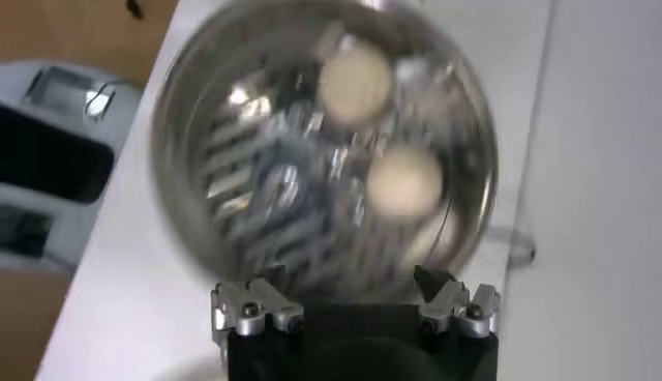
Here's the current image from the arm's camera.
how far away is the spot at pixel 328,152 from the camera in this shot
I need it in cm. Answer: Looks like 35 centimetres.
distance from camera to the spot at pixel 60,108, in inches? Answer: The spot at pixel 60,108 sits about 38 inches away.
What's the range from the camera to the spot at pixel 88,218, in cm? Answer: The depth is 89 centimetres.
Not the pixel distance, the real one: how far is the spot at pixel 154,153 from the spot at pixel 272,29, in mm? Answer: Estimated: 171 millimetres.
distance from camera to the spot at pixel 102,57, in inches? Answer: Its depth is about 46 inches.
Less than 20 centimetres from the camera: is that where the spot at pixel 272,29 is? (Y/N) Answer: N
